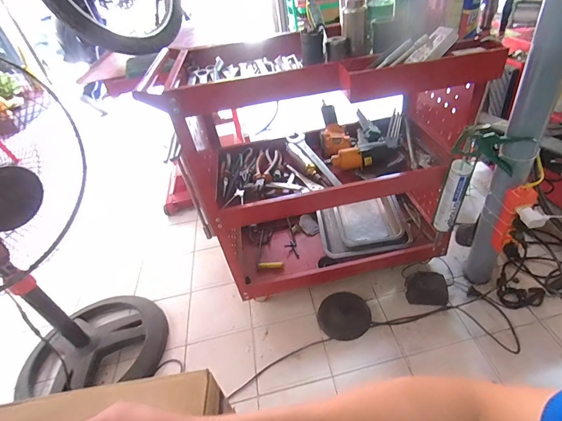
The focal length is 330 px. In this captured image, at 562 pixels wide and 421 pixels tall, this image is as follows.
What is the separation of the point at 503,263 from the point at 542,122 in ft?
1.670

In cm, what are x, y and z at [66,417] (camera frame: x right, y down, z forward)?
(-27.6, 26.9, 45.2)

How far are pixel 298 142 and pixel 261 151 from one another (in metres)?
0.119

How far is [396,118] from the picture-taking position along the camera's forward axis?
1.031 meters

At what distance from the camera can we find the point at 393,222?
1.093 metres

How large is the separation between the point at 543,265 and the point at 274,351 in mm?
859

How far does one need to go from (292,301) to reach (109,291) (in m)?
0.653

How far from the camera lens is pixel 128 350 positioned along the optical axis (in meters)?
1.013

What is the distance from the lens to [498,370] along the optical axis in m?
0.758

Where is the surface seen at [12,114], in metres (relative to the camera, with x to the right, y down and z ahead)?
(-1.752, -0.629, 2.320)

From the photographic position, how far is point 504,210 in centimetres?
75.8

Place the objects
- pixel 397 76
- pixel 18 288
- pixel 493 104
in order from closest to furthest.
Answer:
pixel 397 76 < pixel 18 288 < pixel 493 104

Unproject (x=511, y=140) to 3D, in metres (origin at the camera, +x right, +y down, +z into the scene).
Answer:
(0.506, -0.155, 0.677)

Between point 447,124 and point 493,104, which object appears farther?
point 493,104

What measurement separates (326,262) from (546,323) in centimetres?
61.6

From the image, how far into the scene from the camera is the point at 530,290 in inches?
34.69

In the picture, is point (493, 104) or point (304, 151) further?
point (493, 104)

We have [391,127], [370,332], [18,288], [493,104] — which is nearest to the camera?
[18,288]

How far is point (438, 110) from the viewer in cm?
88.4

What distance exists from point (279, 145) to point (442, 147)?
479mm

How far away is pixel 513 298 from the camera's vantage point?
0.892 meters

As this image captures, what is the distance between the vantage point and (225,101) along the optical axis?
0.644 metres

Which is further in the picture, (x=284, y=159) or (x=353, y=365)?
(x=284, y=159)
